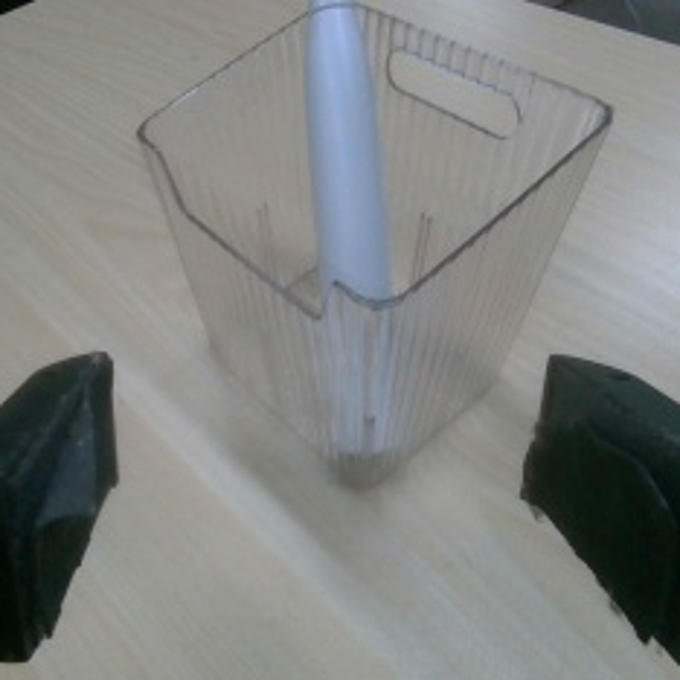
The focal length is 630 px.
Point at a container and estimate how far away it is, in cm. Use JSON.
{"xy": [469, 289], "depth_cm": 16.7}
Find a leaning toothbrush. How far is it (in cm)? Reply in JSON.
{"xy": [344, 149], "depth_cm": 20.3}
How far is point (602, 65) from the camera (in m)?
0.391
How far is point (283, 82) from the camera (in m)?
0.226
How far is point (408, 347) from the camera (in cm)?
16.4
